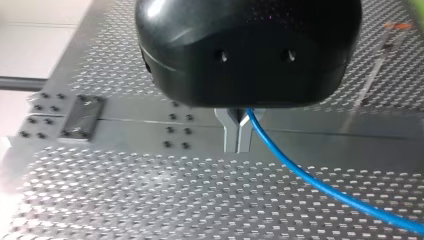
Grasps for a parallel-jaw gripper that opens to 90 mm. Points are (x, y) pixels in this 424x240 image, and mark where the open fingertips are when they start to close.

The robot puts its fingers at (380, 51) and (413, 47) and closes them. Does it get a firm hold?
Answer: No

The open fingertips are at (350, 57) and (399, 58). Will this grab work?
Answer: No

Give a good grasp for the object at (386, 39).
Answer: [[367, 39], [414, 44]]

